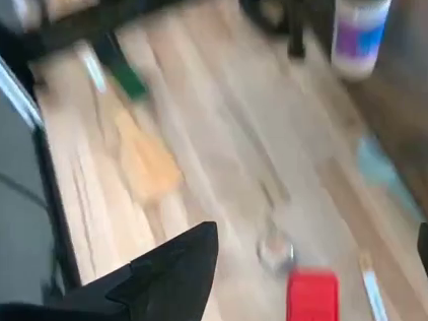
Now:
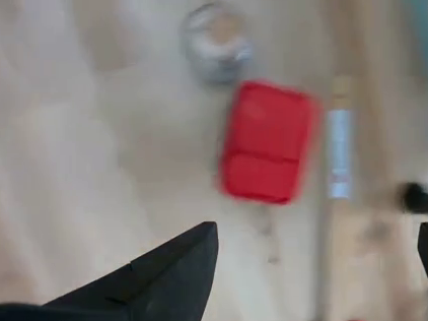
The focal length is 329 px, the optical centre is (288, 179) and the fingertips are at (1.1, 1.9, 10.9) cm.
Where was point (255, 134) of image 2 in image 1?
[303, 301]
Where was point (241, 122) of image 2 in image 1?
[294, 295]
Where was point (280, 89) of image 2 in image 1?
[316, 269]
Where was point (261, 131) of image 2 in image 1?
[306, 298]
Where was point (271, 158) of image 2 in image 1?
[317, 314]
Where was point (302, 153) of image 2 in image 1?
[336, 308]
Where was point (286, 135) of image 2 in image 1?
[324, 298]
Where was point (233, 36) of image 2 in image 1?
[283, 244]
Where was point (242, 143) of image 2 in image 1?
[296, 308]
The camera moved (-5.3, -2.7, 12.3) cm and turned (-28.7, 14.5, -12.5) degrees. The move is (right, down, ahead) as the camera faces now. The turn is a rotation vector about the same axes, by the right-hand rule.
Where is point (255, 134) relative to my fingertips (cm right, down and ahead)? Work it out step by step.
Match in image 1: (303, 301)
Lens distortion: small
With the camera's turn undone = (303, 301) rotated by (28.7, -14.5, 12.5) degrees = (211, 123)
Shift in x = 211 - 255 = -44 px
Pixels from centre = 211 - 288 = -77 px
Depth = (focal length * move right - pixels from centre * move ahead) / shift = (329 * (-5.3) - (-77) * 12.3) / (-44) = (-1743.7 - (-947.1)) / (-44) = -796.6 / (-44) = 18.1 cm
Right of the camera = (x - centre x) * depth / focal length = (255 - 288) * 18.1 / 329 = -1.8 cm
Down from the camera = (y - centre y) * depth / focal length = (134 - 179) * 18.1 / 329 = -2.5 cm
Offset = (right, down, depth) - fingertips = (-1.8, -2.5, 18.1) - (1.1, 1.9, 10.9) = (-2.9, -4.4, 7.2) cm
If I closed now, would that point be between the fingertips? no
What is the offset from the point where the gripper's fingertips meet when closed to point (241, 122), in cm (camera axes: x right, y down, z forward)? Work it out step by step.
Match in image 1: (294, 295)
Lens distortion: small
With the camera's turn undone = (294, 295) rotated by (28.7, -14.5, 12.5) degrees = (203, 116)
Shift in x = 203 - 241 = -38 px
Pixels from centre = 203 - 288 = -85 px
Depth = (focal length * move right - pixels from centre * move ahead) / shift = (329 * (-5.3) - (-85) * 12.3) / (-38) = (-1743.7 - (-1045.5)) / (-38) = -698.2 / (-38) = 18.4 cm
Right of the camera = (x - centre x) * depth / focal length = (241 - 288) * 18.4 / 329 = -2.6 cm
Down from the camera = (y - centre y) * depth / focal length = (122 - 179) * 18.4 / 329 = -3.2 cm
Offset = (right, down, depth) - fingertips = (-2.6, -3.2, 18.4) - (1.1, 1.9, 10.9) = (-3.7, -5.1, 7.5) cm
If I closed now, would that point be between the fingertips? no
